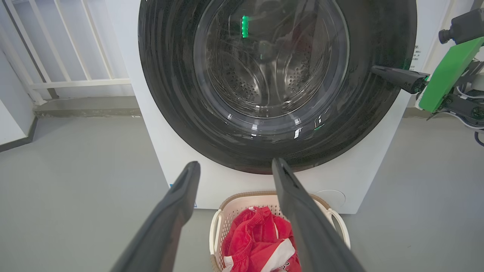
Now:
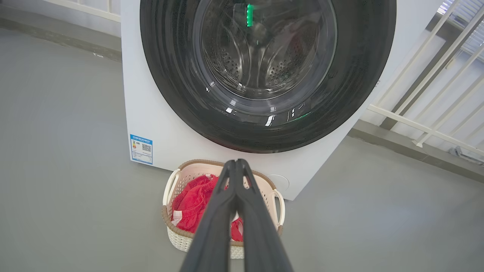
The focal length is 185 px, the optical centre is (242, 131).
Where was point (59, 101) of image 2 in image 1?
[108, 165]
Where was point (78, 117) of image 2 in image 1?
[125, 175]
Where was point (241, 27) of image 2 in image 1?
[242, 49]
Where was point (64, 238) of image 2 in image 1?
out of view
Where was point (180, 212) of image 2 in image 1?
[230, 257]
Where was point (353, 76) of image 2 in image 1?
[381, 58]
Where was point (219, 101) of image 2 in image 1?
[240, 130]
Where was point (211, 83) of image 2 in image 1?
[228, 115]
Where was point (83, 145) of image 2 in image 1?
[133, 201]
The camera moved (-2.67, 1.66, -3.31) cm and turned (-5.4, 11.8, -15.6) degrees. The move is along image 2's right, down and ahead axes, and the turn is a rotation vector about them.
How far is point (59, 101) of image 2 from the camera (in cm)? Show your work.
Same point in image 1: (108, 165)
Lens distortion: too large to triangulate
Estimated depth ≈ 73.4 cm
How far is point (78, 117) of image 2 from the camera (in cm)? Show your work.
Same point in image 1: (125, 175)
Lens distortion: too large to triangulate
Estimated depth ≈ 69.8 cm
